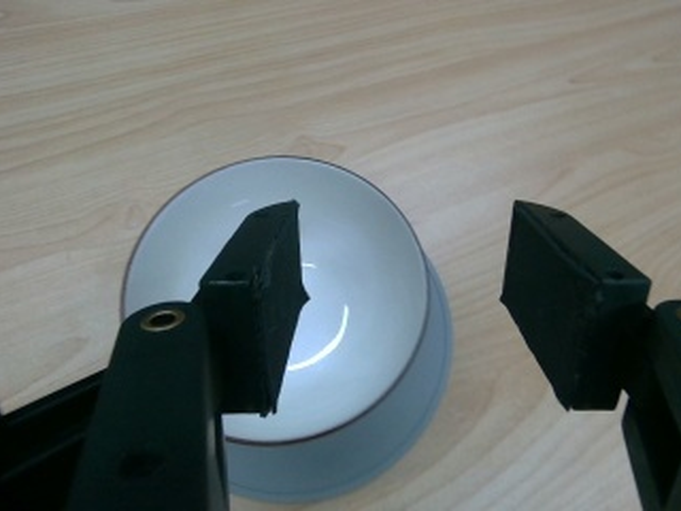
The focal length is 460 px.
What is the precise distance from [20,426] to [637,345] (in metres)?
0.097

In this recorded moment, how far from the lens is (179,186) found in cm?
27.3

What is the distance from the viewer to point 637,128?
11.92 inches

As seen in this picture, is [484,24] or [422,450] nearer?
[422,450]

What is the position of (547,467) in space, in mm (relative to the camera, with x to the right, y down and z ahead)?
(102, 104, 218)

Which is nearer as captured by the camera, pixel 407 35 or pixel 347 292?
pixel 347 292

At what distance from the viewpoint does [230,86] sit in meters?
0.302

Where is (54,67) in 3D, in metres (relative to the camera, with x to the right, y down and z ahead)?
(-0.178, -0.118, 0.302)

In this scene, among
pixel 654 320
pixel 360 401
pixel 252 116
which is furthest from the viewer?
pixel 252 116

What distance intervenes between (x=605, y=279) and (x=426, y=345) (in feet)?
0.550

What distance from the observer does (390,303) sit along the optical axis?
0.583 ft

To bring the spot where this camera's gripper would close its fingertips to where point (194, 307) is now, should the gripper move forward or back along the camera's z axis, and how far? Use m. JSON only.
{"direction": "back", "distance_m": 0.028}

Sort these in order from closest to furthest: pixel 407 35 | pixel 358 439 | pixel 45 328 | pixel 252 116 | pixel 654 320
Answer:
pixel 654 320 → pixel 358 439 → pixel 45 328 → pixel 252 116 → pixel 407 35

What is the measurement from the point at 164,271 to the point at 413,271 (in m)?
0.095

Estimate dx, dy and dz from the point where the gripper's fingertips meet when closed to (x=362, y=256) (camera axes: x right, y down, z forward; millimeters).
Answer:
(-5, 5, 79)

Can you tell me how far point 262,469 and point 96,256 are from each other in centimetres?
14.1

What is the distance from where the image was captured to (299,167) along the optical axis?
0.196 m

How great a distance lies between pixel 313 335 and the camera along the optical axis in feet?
0.571

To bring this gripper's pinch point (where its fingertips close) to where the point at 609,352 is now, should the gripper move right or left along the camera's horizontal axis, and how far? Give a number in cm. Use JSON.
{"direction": "right", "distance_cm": 3.3}

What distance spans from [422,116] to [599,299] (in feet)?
0.809

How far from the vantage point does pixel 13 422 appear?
0.069 meters

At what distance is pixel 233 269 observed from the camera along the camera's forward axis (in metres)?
0.082

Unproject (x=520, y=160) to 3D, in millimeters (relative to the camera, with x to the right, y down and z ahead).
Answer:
(116, -61, 288)

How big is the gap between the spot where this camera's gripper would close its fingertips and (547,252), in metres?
0.033

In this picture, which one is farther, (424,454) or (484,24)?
(484,24)

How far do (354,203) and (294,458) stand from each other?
120 mm

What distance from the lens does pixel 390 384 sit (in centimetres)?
16.5
